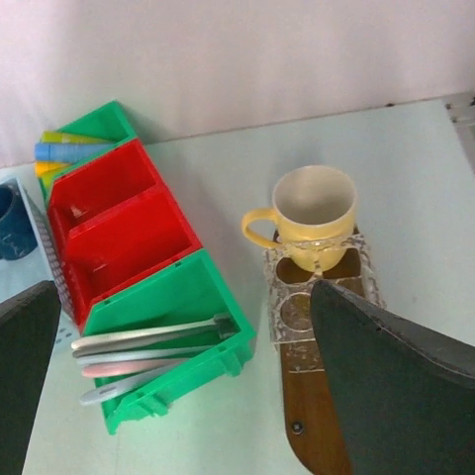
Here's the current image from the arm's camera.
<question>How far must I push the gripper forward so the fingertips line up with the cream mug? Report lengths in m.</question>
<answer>Approximately 0.229 m.</answer>
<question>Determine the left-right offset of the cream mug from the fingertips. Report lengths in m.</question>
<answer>0.136 m to the right.</answer>
